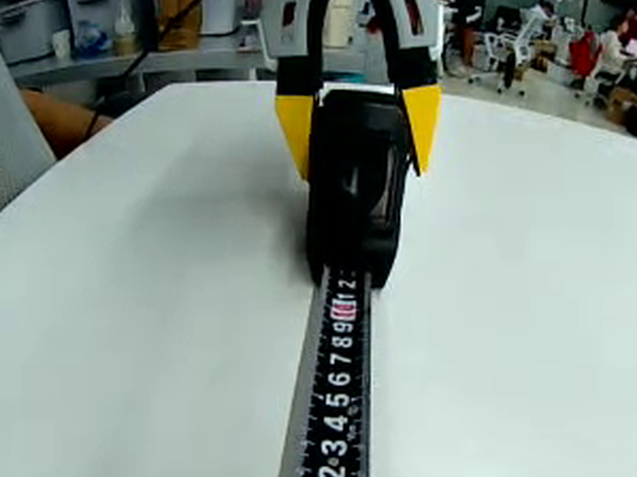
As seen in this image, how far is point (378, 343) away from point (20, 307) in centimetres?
18.9

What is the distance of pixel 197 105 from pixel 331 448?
454mm

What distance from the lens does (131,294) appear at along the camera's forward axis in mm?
215

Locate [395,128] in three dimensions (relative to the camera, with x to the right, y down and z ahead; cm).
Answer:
(3.5, -5.2, 20.5)

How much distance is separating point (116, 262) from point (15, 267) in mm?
72

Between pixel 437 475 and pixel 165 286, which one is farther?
pixel 165 286

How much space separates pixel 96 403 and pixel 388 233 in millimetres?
149

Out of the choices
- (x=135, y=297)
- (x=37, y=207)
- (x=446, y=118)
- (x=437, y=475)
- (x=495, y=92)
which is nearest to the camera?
(x=437, y=475)

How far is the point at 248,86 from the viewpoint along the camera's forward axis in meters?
0.571

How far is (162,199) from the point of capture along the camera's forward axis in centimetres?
30.2

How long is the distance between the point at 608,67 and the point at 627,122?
79.3 centimetres

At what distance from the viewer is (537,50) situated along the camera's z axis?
4.518 meters

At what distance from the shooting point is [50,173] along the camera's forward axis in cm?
34.8

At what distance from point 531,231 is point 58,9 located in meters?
1.625

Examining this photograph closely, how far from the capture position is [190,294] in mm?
216

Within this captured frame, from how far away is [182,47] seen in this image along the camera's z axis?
1.055 metres

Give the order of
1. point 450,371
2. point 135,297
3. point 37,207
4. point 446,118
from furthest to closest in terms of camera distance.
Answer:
point 446,118, point 37,207, point 135,297, point 450,371

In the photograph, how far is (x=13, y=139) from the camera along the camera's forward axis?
33.1cm

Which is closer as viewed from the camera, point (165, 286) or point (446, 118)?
point (165, 286)

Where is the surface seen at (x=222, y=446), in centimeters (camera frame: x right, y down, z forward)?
(-3.5, 7.3, 14.7)

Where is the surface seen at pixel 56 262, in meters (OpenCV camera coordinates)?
(-0.157, 0.009, 0.237)

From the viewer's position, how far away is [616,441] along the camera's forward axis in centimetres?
14.7

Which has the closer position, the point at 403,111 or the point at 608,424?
the point at 608,424
